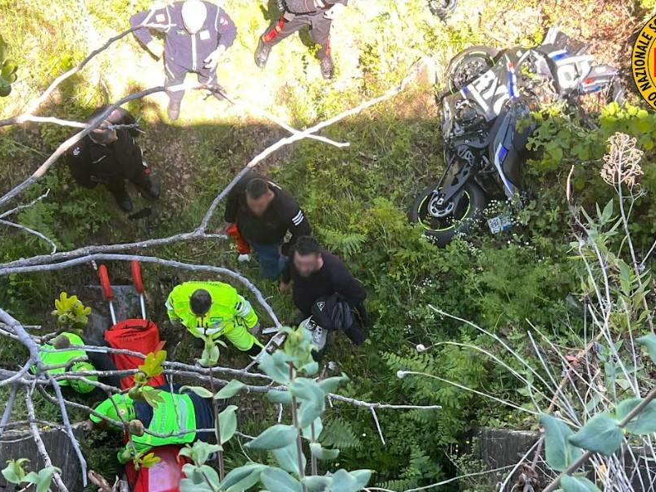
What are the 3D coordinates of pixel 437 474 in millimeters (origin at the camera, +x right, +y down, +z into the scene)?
(890, 1855, 5252)

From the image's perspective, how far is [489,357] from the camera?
529 cm

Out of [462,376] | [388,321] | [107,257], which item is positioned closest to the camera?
[107,257]

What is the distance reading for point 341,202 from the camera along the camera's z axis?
267 inches

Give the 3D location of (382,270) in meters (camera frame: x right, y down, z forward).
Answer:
(0.55, 0.24, 6.50)

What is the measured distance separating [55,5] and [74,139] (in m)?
5.66

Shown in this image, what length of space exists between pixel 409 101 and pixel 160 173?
279cm

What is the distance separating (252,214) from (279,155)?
4.06 ft

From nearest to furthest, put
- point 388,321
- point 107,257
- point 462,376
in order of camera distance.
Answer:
point 107,257
point 462,376
point 388,321

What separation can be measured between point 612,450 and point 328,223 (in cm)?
560

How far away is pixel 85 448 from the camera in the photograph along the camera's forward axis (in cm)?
583

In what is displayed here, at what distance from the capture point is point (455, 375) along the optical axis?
17.3ft

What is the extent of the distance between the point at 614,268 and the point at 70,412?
458cm

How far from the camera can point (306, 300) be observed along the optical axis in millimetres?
5898

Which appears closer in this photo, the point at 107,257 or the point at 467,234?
the point at 107,257

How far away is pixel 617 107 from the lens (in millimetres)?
5962

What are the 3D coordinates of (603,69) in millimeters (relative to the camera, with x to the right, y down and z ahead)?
(2738, -1753, 6387)

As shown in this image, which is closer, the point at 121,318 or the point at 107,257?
the point at 107,257

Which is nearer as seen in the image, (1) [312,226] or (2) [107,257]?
(2) [107,257]

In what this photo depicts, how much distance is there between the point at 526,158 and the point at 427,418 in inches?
107

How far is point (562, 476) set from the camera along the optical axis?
1.25 m

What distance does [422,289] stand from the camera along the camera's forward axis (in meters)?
6.31

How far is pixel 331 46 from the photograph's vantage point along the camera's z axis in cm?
699
